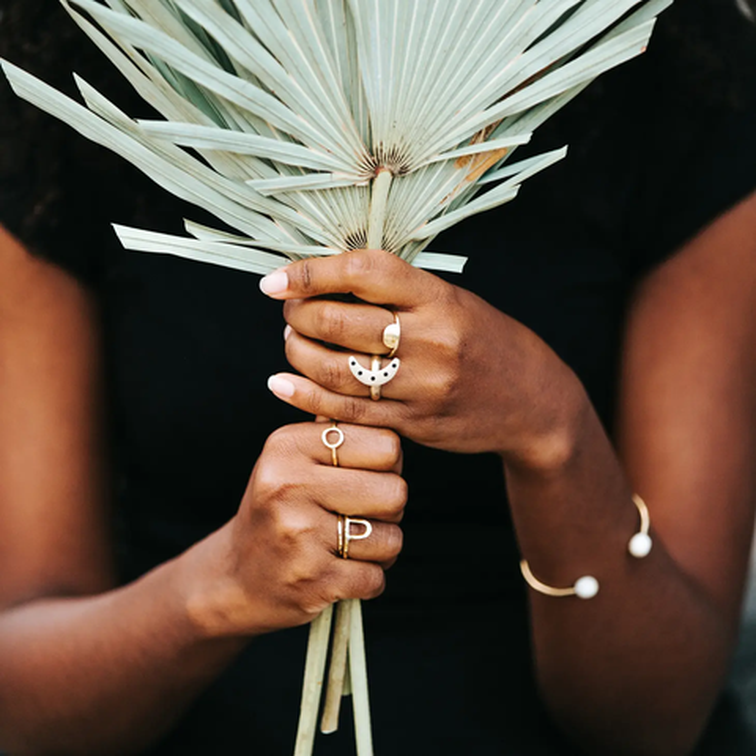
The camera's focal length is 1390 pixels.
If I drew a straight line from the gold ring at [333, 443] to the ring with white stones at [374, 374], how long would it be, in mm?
40 millimeters
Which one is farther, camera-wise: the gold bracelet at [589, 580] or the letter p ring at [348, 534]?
the gold bracelet
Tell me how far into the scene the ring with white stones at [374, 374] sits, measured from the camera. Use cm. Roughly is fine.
59 centimeters
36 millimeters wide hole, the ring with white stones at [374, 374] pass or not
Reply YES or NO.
YES
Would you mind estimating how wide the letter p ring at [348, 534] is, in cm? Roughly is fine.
2 centimeters
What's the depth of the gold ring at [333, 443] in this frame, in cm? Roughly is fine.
60 centimeters
